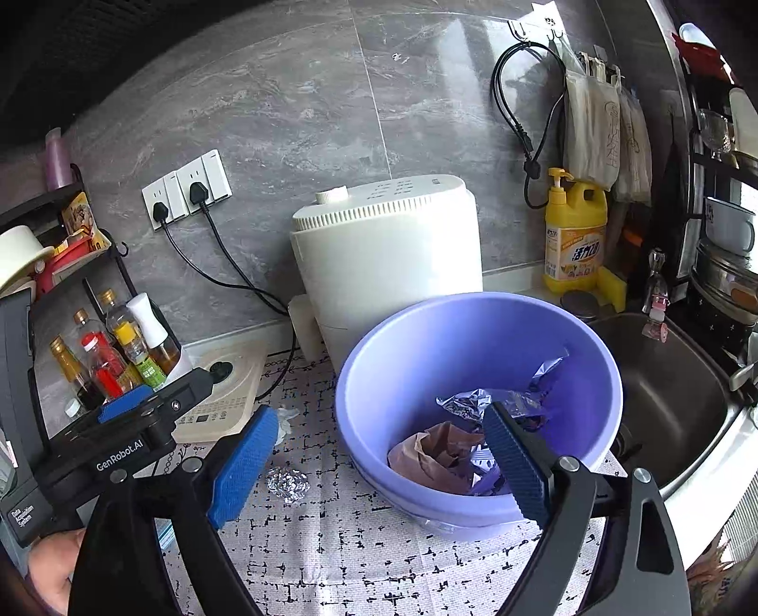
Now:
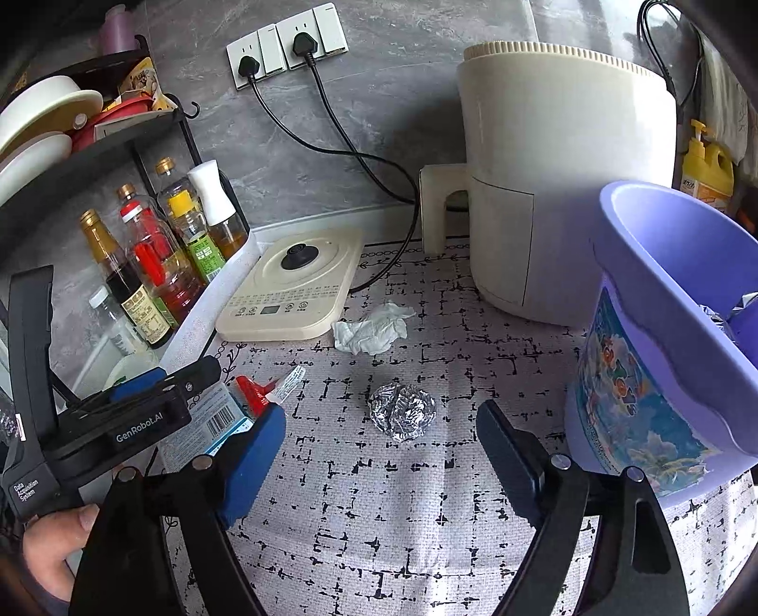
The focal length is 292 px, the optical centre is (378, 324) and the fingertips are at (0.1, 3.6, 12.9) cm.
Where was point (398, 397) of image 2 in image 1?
[288, 474]
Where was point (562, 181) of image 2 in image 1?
[364, 317]
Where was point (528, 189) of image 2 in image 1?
[343, 325]
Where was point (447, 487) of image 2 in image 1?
[322, 529]
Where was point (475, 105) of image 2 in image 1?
[300, 268]
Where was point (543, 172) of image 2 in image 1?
[349, 314]
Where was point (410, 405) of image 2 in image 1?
[296, 479]
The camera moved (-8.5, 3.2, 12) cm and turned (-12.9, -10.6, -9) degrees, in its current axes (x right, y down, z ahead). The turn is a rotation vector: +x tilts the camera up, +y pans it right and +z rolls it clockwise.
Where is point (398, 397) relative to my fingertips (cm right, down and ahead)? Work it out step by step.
Match in image 1: (288, 474)
Lens distortion: too large to triangulate
Depth by eye ≈ 19.8 cm
Right of the camera = (x − centre x) × depth ÷ focal length = (398 − 378) × 19.8 ÷ 292 = 1.4 cm
Down from the camera = (y − centre y) × depth ÷ focal length = (397 − 324) × 19.8 ÷ 292 = 5.0 cm
From the fingertips = (right, down, depth) − fingertips = (1.4, 5.0, 19.8) − (0.1, 3.6, 12.9) = (1.3, 1.4, 6.9) cm
Would closing now pinch that exact spot? no
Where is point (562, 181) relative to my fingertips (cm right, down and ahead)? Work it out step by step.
Match in image 1: (364, 317)
Lens distortion: too large to triangulate
Depth by eye ≈ 15.6 cm
Right of the camera ≈ 12.9 cm
Down from the camera ≈ -10.1 cm
From the fingertips = (right, down, depth) − fingertips = (12.9, -10.1, 15.6) − (0.1, 3.6, 12.9) = (12.8, -13.7, 2.7) cm
Would closing now pinch that exact spot? no
